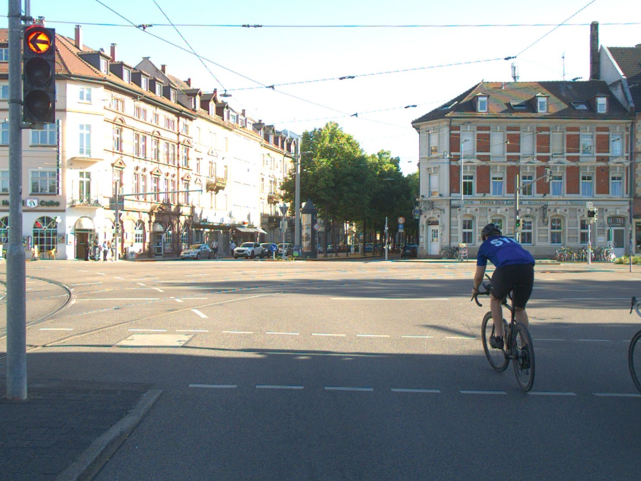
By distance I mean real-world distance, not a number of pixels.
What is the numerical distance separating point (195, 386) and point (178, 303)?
8092 mm

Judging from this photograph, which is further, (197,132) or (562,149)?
(197,132)

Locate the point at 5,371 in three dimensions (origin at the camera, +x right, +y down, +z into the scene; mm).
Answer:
(-3376, 1339, 7378)

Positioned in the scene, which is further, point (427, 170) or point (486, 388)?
point (427, 170)

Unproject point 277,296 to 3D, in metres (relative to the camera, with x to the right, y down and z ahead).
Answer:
(-1.05, 1.30, 16.95)

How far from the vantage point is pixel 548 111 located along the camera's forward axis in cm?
5876

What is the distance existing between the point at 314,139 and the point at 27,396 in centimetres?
6349

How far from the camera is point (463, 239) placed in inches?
2304

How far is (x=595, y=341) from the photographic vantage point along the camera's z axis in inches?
422

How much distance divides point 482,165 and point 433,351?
167ft

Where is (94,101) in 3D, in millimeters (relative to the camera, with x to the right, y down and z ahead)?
(-18950, -11094, 57852)

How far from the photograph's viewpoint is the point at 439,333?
11.2m

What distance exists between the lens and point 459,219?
191 feet

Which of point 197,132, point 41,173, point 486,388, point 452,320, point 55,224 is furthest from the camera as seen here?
point 197,132

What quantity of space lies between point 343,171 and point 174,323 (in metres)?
57.2

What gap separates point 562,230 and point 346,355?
5392cm

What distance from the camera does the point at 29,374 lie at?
20.1 ft

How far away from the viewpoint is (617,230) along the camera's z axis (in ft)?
194

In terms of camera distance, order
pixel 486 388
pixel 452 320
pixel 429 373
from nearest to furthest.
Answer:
pixel 486 388 < pixel 429 373 < pixel 452 320

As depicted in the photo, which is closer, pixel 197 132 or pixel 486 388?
pixel 486 388

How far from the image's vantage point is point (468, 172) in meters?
58.4

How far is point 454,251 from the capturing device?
190 ft

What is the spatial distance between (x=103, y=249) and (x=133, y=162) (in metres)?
11.7
